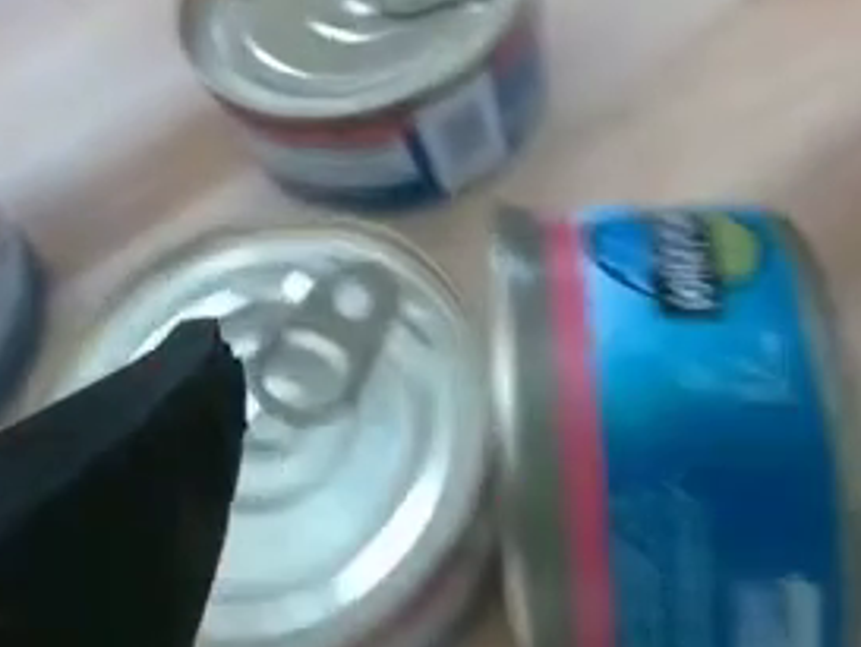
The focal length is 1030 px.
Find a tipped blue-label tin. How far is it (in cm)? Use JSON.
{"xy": [689, 446], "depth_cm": 13.1}
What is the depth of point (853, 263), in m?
0.226
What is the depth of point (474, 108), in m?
0.237
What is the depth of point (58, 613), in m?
0.069
